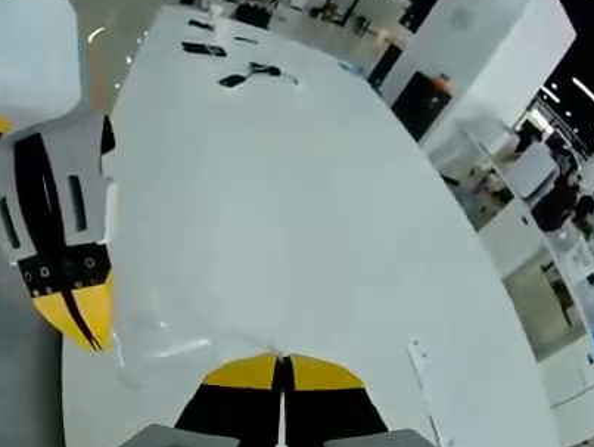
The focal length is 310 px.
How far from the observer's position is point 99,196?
0.398 feet

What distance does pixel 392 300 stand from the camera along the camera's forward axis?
61.1 centimetres

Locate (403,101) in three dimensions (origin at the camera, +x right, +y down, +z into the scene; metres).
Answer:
(1.025, -1.147, 2.678)

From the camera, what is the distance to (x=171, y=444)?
4.9cm

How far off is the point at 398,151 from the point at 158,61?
91.4 cm

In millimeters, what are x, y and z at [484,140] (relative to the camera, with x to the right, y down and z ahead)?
(1660, -696, 2315)

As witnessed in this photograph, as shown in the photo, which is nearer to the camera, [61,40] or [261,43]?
[61,40]

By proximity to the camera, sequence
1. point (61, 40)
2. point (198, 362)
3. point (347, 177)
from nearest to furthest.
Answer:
point (61, 40)
point (198, 362)
point (347, 177)

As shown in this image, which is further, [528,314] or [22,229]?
[528,314]

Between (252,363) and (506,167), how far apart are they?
283.9 cm

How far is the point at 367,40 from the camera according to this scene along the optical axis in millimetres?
5807

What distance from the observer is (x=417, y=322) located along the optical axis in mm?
604

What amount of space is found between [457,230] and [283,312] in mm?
753

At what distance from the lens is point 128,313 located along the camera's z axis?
35.9 centimetres

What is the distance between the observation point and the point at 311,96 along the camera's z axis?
1.08 metres

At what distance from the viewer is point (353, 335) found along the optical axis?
51.0 centimetres

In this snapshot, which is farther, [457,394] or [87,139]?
[457,394]

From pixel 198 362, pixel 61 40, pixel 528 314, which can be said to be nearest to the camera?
pixel 61 40

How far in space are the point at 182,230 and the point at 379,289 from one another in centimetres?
39.7

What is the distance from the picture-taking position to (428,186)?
1.06 m

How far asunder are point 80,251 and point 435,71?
10.440ft

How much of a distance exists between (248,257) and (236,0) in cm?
563.5

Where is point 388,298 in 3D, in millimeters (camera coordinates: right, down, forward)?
(187, 155, 607)
